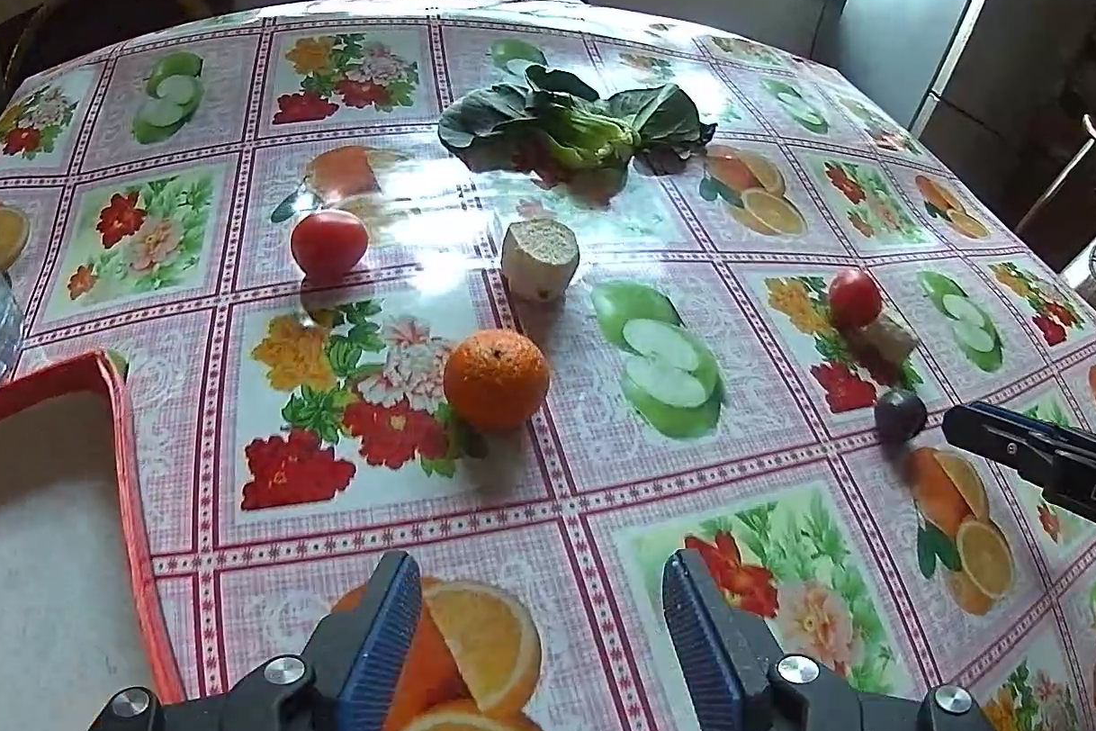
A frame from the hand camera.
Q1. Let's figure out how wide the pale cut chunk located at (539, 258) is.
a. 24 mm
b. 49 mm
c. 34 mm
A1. c

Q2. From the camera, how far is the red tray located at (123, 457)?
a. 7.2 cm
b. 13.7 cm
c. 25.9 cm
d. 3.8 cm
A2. b

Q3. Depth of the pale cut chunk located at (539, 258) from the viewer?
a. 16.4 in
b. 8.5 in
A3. b

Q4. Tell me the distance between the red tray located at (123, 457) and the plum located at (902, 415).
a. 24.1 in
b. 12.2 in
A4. b

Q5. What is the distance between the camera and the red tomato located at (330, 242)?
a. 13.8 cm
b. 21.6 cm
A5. b

